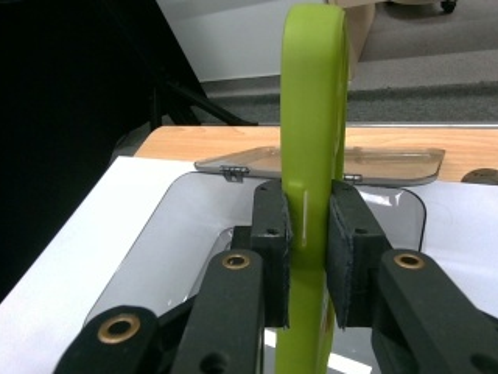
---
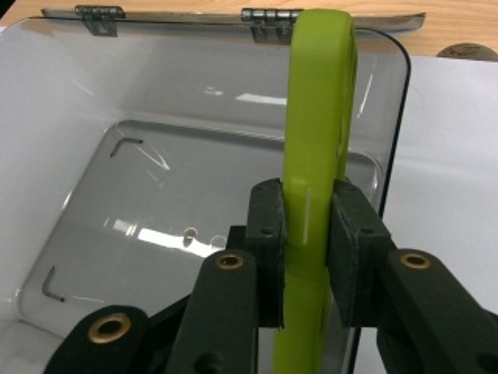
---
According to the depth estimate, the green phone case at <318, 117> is 7.7 centimeters from the camera.
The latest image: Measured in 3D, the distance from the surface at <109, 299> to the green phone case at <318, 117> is 20.3 centimeters.
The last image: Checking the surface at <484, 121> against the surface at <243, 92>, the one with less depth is the surface at <484, 121>.
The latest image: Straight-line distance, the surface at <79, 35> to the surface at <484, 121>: 25.6 centimeters.
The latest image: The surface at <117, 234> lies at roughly 24.6 centimeters from the camera.
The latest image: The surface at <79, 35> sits 20.8 centimeters from the camera.
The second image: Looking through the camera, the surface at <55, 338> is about 22.2 centimeters away.
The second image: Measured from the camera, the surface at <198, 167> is 25.1 centimeters away.
